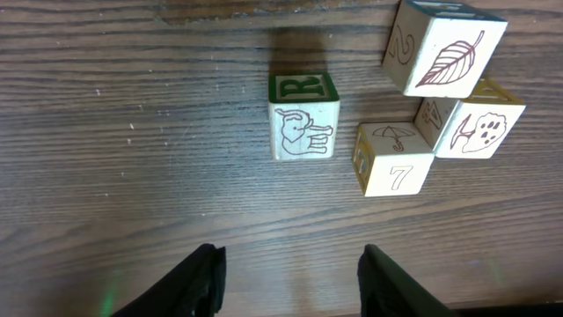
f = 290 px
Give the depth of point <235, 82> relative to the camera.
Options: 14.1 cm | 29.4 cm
14.1 cm
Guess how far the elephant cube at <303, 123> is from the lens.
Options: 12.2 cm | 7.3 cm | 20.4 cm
12.2 cm
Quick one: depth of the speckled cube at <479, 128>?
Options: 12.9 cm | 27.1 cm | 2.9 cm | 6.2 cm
12.9 cm
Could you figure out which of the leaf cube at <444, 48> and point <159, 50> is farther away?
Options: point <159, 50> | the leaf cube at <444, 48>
point <159, 50>
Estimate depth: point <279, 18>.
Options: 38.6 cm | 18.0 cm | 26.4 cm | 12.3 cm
12.3 cm
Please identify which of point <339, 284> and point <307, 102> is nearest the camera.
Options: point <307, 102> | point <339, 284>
point <307, 102>
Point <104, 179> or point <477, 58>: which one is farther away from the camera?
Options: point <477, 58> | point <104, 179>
point <104, 179>
